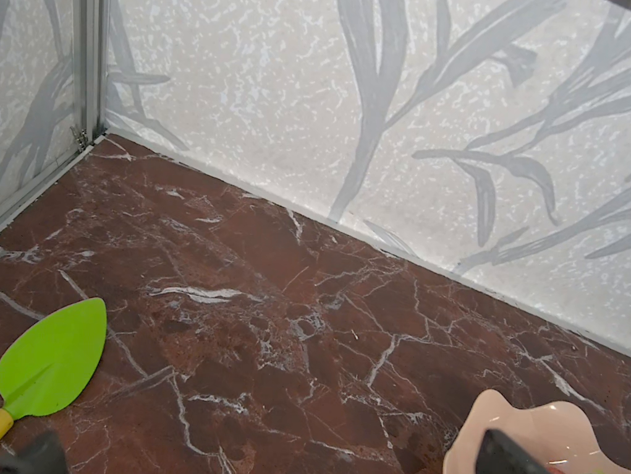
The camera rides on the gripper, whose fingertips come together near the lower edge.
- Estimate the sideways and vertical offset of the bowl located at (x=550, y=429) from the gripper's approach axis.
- 27.5 centimeters right, 26.4 centimeters down.
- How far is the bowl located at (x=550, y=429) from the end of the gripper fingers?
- Approx. 43.5 centimeters.
